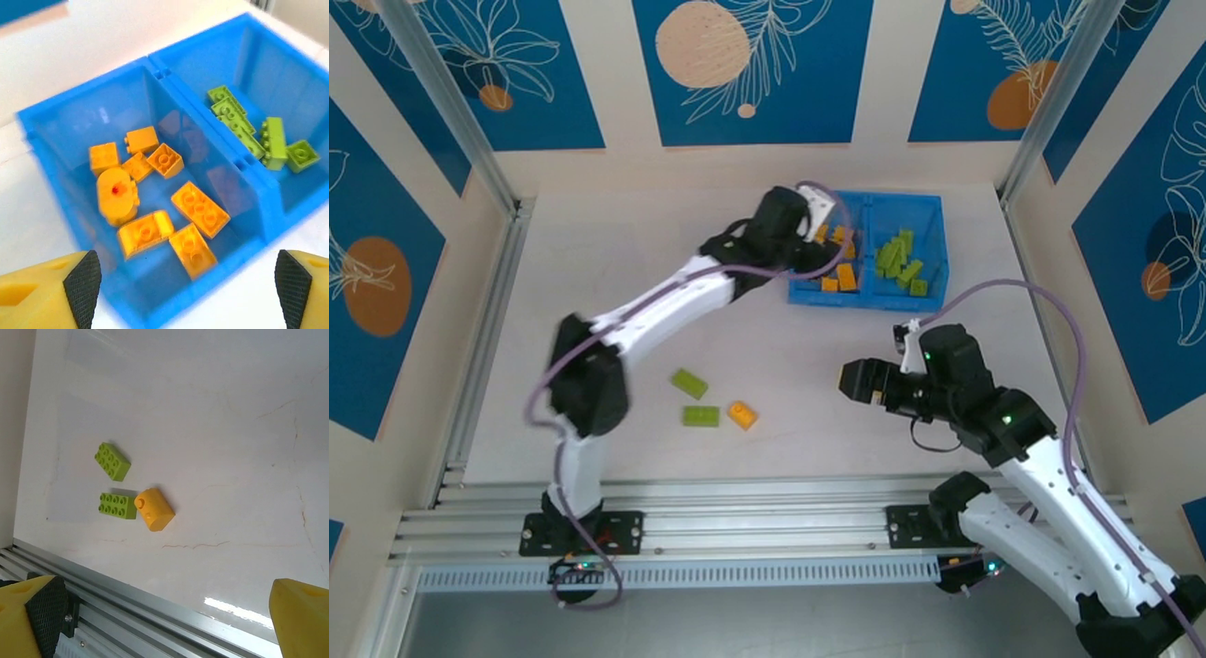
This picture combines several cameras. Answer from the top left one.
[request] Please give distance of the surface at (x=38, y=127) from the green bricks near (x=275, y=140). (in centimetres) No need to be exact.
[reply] Somewhere around 27 centimetres.
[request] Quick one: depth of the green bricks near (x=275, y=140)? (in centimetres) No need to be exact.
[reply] Looks like 33 centimetres.
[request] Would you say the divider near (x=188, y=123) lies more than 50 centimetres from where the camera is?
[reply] No.
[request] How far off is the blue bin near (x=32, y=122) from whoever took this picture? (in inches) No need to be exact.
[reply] 11 inches from the camera.
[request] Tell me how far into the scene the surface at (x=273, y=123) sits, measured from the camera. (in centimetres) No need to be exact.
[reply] Roughly 35 centimetres from the viewpoint.
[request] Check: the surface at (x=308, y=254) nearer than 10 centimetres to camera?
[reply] Yes.
